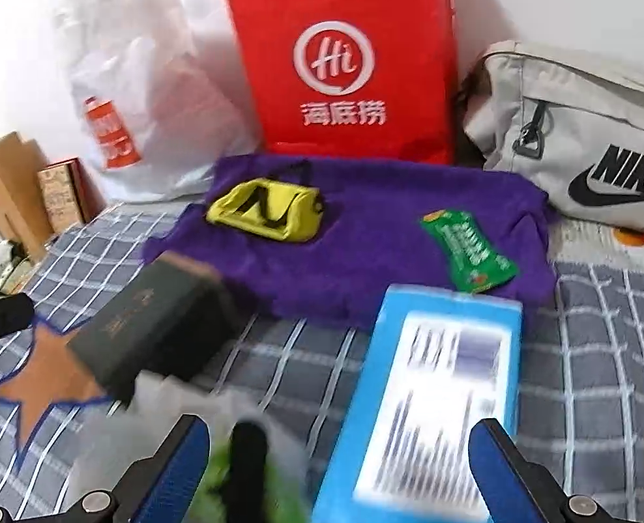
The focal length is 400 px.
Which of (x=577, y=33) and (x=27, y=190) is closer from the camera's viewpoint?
(x=577, y=33)

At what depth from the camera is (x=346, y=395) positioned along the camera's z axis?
0.265 meters

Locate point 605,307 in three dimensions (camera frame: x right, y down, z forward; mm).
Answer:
(236, 30, 274)

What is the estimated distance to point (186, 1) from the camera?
1.595 ft

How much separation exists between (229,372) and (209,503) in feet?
0.404

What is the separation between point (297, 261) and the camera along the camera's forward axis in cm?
36.7

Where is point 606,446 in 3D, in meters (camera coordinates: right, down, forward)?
(0.183, 0.112, 0.188)

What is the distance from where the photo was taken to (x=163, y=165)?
1.524ft

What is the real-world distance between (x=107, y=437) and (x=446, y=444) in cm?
19.9

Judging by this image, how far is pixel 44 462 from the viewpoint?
0.802 feet

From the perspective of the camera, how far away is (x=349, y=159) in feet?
1.481

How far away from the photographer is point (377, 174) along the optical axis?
1.452ft

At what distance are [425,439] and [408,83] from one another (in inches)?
13.44

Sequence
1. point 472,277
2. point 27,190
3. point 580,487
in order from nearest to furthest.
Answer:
point 580,487 < point 472,277 < point 27,190

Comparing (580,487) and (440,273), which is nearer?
(580,487)

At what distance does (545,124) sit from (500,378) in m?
0.287

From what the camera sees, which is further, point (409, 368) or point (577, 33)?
point (577, 33)

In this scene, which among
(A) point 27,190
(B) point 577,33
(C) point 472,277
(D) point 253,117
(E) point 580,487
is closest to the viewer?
(E) point 580,487

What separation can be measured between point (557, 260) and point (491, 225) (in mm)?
73

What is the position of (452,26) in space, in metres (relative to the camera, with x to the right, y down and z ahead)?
(0.139, -0.268, 0.377)

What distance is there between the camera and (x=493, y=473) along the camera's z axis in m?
0.084

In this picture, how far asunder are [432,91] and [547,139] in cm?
12.7

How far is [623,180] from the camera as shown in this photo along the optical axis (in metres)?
0.317
